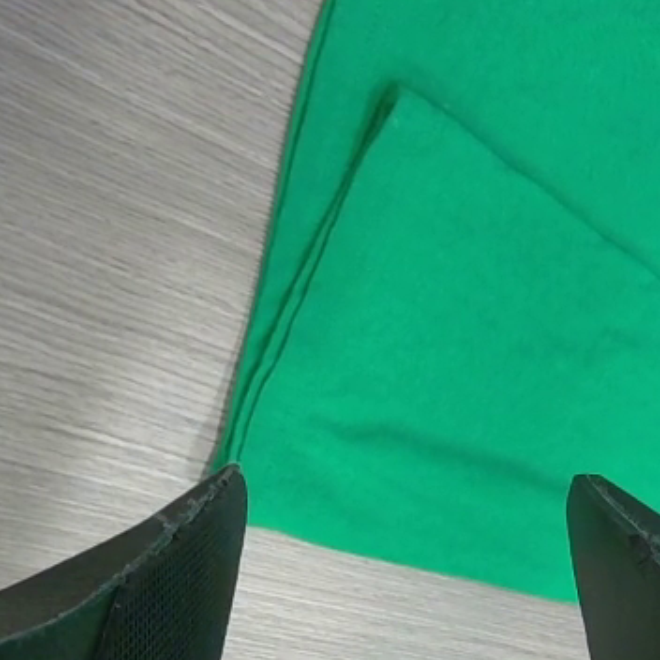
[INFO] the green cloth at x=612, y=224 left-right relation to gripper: right
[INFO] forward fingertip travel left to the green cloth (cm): 16.9
